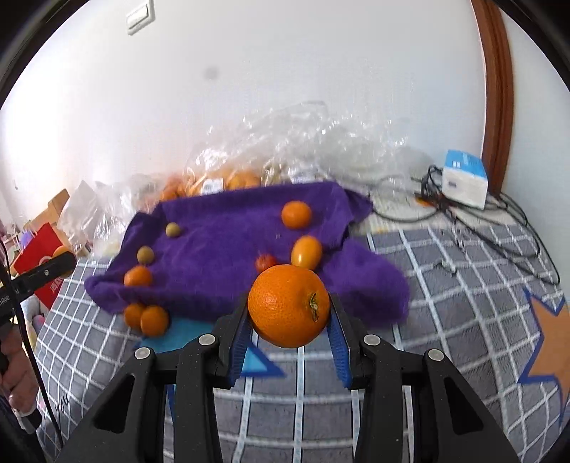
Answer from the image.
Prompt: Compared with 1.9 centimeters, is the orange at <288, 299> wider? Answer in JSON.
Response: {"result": true}

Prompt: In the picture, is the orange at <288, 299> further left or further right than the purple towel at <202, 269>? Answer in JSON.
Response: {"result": "right"}

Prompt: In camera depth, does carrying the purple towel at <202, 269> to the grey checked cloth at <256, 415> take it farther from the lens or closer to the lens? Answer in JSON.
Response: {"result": "closer"}

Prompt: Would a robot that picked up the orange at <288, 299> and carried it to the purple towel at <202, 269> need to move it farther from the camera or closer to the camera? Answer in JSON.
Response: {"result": "farther"}

